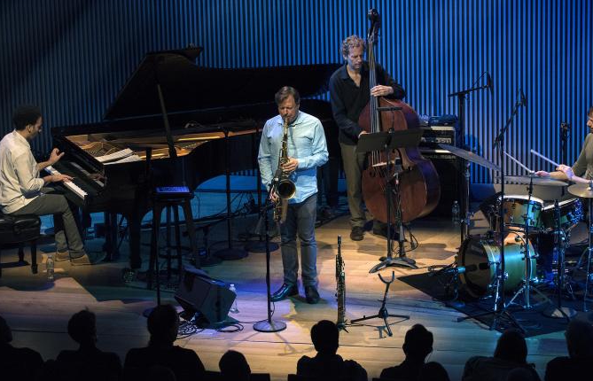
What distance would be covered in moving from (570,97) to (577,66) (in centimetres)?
40

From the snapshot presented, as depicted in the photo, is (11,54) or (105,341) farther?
(11,54)

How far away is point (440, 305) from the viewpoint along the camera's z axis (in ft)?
41.7

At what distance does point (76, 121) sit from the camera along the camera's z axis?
2443cm

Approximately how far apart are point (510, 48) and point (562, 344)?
9.64 metres

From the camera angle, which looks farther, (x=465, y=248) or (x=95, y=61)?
(x=95, y=61)

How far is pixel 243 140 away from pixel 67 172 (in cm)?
201

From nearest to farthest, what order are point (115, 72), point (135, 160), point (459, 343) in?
point (459, 343), point (135, 160), point (115, 72)

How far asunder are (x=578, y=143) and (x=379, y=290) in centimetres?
709

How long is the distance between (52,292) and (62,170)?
1.83 m

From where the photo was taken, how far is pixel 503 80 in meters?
20.4

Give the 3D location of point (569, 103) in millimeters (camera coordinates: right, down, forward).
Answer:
(3191, -1021, 19880)

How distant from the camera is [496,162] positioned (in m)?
20.3

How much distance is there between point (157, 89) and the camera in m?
13.8

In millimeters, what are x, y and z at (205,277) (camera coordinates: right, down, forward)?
(-649, 621, 12117)

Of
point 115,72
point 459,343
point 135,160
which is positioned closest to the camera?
point 459,343

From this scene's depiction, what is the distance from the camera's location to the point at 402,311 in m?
12.4

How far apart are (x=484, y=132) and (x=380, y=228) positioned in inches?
159

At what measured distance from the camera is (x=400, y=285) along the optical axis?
1374 cm

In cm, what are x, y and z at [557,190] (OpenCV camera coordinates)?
(279, 0, 1823)

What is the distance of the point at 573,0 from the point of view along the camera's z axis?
1950cm

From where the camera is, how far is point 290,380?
739 cm
